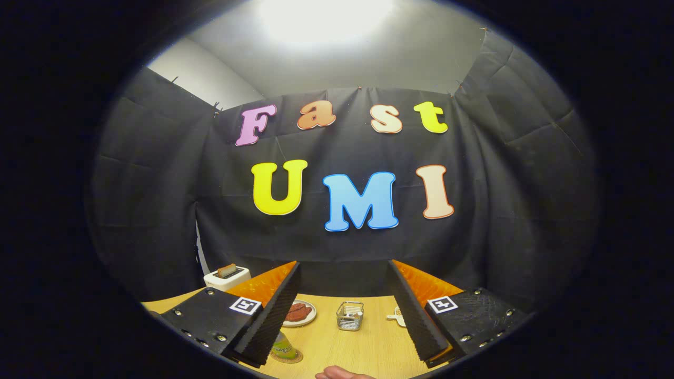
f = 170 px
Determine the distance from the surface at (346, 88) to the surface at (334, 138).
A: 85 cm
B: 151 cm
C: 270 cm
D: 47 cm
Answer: D
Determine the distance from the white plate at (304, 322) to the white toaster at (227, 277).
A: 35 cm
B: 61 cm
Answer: A
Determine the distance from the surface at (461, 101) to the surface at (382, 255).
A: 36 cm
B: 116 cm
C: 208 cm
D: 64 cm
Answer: B
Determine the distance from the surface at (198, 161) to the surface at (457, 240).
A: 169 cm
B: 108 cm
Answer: A
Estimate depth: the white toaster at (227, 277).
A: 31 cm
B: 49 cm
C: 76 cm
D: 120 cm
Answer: B
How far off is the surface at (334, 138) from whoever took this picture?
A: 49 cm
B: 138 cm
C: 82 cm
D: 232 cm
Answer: C
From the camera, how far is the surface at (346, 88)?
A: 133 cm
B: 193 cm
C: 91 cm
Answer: C
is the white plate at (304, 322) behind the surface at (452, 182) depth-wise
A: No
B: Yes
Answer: A
